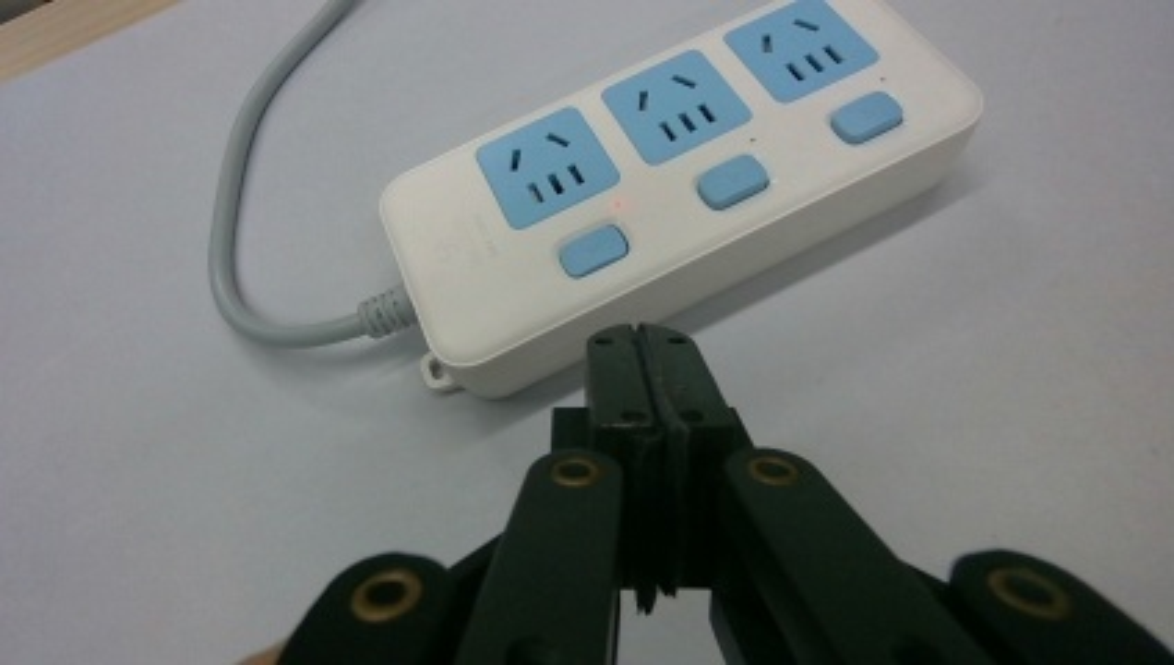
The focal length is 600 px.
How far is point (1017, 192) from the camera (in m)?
0.187
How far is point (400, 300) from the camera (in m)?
0.175
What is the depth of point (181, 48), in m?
0.274
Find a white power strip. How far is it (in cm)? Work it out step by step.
Location: (665, 178)
Edge pixels: (413, 304), (933, 50)
Apparent size = sqrt((933 - 413)^2 + (304 - 50)^2) = 579 px
Physical size ≈ 16.6 cm
Distance from the camera = focal length * physical size / apparent size = 600 * 16.6 / 579 = 17.2 cm
